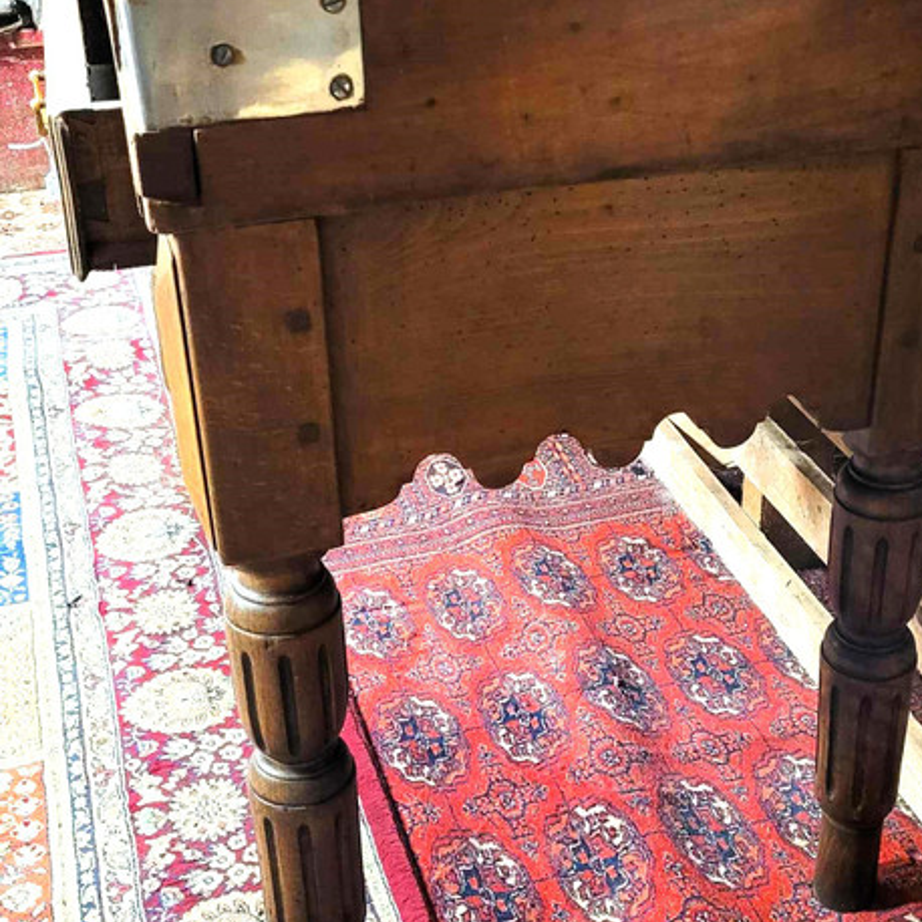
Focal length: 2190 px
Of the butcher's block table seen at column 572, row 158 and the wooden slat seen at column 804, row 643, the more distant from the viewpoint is the wooden slat.
